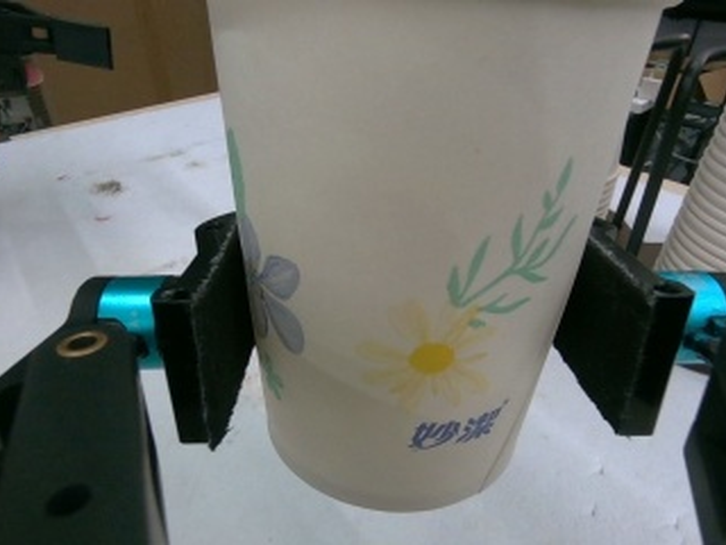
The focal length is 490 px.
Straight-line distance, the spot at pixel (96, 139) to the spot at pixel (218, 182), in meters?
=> 0.177 metres
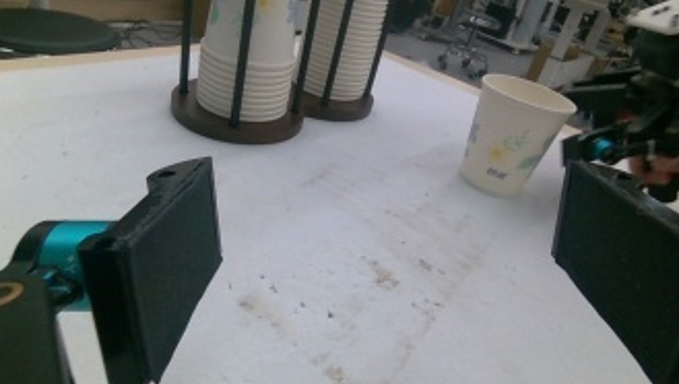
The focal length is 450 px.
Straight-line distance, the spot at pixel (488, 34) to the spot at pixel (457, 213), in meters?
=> 4.149 metres
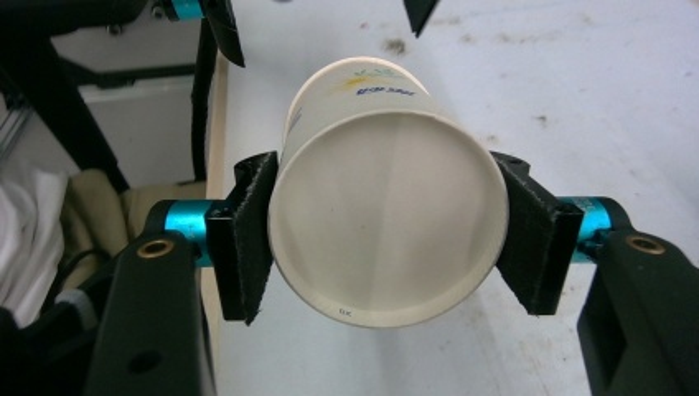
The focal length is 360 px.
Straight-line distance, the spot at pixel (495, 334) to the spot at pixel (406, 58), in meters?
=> 0.259 metres
